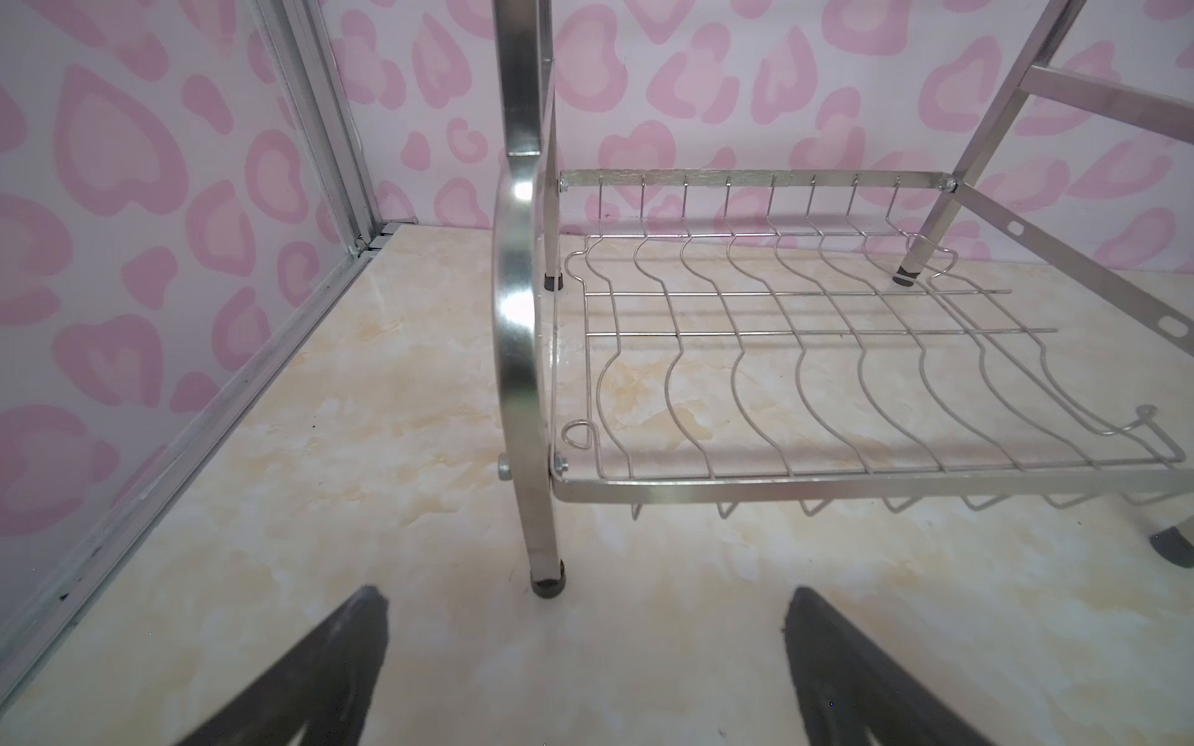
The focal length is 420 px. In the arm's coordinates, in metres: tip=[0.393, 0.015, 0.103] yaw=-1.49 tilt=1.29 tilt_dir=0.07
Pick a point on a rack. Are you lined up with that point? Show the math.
Rack: at (756, 317)
Spot straight below the gripper: (569, 715)
Error right in the picture ≈ 0.148 m
Error up in the picture ≈ 0.237 m
Picture right, in the arm's axes = (cos(yaw), sin(yaw)) = (cos(-1.49), sin(-1.49)) = (0.081, -0.997)
Picture up, in the arm's axes = (-sin(yaw), cos(yaw)) = (0.997, 0.081)
Move = error right * picture right + error up * picture up = 0.148 * (0.081, -0.997) + 0.237 * (0.997, 0.081) = (0.248, -0.128) m
Target = tip + move = (0.393, 0.015) + (0.248, -0.128) = (0.641, -0.113) m
Length of the move = sqrt(0.248^2 + (-0.128)^2) = 0.279 m
Lined up (within 0.02 m)? 0.279 >= 0.02, so no
